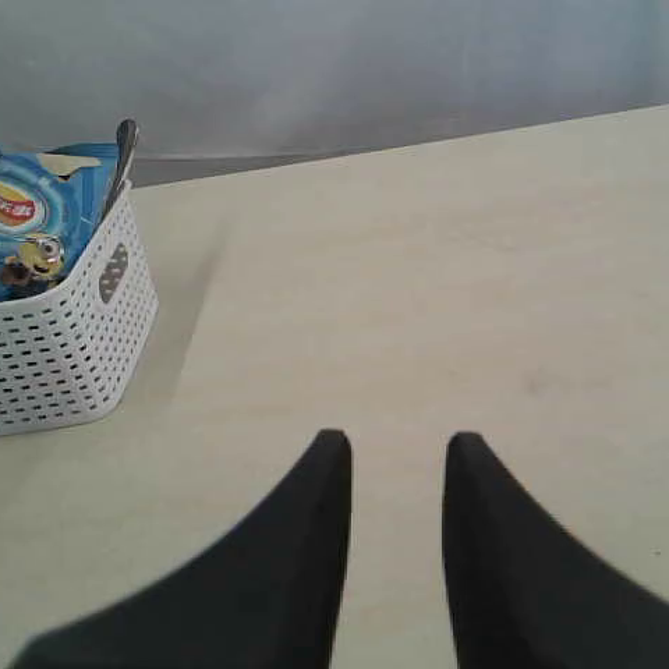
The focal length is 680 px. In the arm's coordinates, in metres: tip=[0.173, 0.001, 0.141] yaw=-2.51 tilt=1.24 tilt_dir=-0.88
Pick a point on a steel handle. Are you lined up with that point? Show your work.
Steel handle: pixel (123, 155)
Spot straight below the gripper: below the picture
Gap right in the picture ≈ -0.179 m
Gap up in the picture ≈ 0.336 m
Picture right, in the arm's axes = (cos(yaw), sin(yaw)) = (cos(-2.51), sin(-2.51)) = (-0.807, -0.590)
Picture up, in the arm's axes = (-sin(yaw), cos(yaw)) = (0.590, -0.807)
Move = gap right * picture right + gap up * picture up = -0.179 * (-0.807, -0.590) + 0.336 * (0.590, -0.807) = (0.343, -0.166) m
Target = tip + move = (0.173, 0.001) + (0.343, -0.166) = (0.516, -0.165) m
Length of the move = sqrt(0.343^2 + (-0.166)^2) = 0.381 m
Lined up (within 0.02 m)? 0.381 >= 0.02, so no
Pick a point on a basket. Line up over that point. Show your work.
Basket: pixel (35, 361)
Spot straight below the gripper: below the picture
Gap right in the picture ≈ -0.203 m
Gap up in the picture ≈ 0.193 m
Picture right, in the arm's axes = (cos(yaw), sin(yaw)) = (cos(-2.51), sin(-2.51)) = (-0.807, -0.590)
Picture up, in the arm's axes = (-sin(yaw), cos(yaw)) = (0.590, -0.807)
Move = gap right * picture right + gap up * picture up = -0.203 * (-0.807, -0.590) + 0.193 * (0.590, -0.807) = (0.278, -0.036) m
Target = tip + move = (0.173, 0.001) + (0.278, -0.036) = (0.451, -0.035) m
Length of the move = sqrt(0.278^2 + (-0.036)^2) = 0.280 m
Lined up before the move (within 0.02 m)? 0.280 >= 0.02, so no
